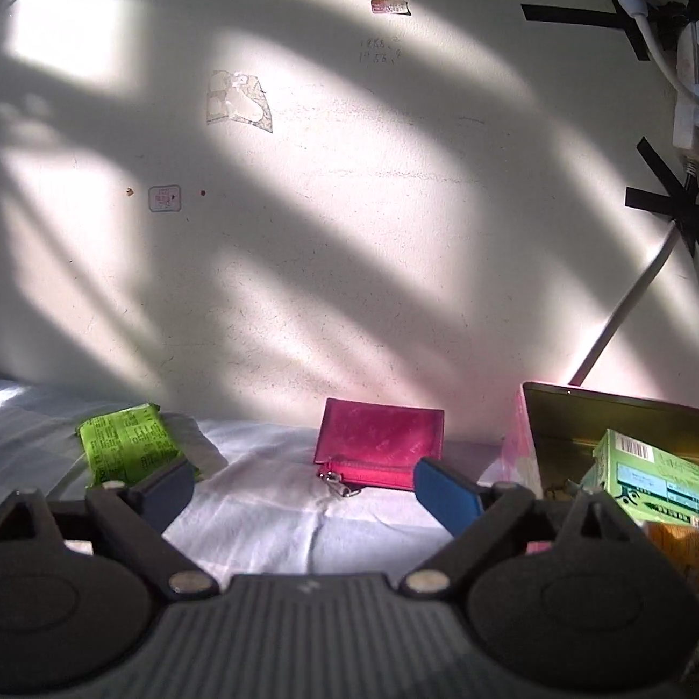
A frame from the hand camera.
Q1. Q: distance between the bright green packet located at x=130, y=442 and the green tissue pack located at x=637, y=462?
A1. 0.390 meters

Q2. What is the maximum extent of the pink zip wallet located at x=375, y=445?
A2. 0.097 meters

Q3. How far is the bright green packet located at x=130, y=442 from where the picture was taken?
A3. 0.303 meters

